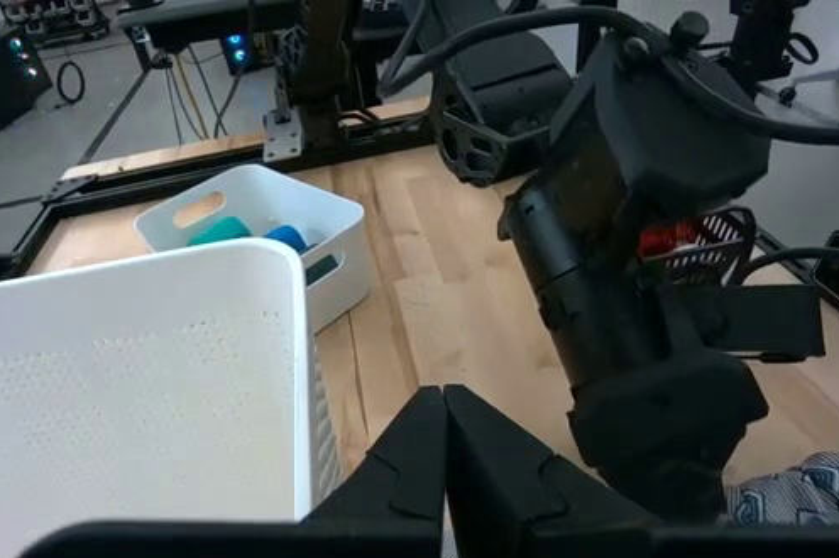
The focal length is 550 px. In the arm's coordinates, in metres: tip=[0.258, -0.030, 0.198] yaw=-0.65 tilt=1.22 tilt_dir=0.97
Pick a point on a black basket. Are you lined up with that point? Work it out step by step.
Black basket: at (724, 229)
Spot straight below the gripper: below the picture
Error right in the picture ≈ 0.235 m
Error up in the picture ≈ 0.312 m
Picture right, in the arm's axes = (cos(yaw), sin(yaw)) = (cos(-0.65), sin(-0.65)) = (0.796, -0.605)
Picture up, in the arm's axes = (-sin(yaw), cos(yaw)) = (0.605, 0.796)
Move = error right * picture right + error up * picture up = 0.235 * (0.796, -0.605) + 0.312 * (0.605, 0.796) = (0.376, 0.106) m
Target = tip + move = (0.258, -0.030) + (0.376, 0.106) = (0.634, 0.076) m
Distance to move = sqrt(0.376^2 + 0.106^2) = 0.391 m
Lined up (within 0.02 m)? 0.391 >= 0.02, so no
